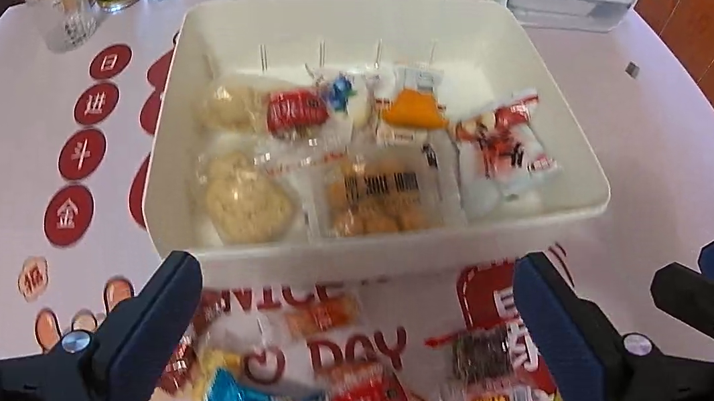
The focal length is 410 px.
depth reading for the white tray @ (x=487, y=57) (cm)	42.2
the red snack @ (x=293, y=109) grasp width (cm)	3.3
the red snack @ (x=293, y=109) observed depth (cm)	31.3
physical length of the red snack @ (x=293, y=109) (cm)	4.8
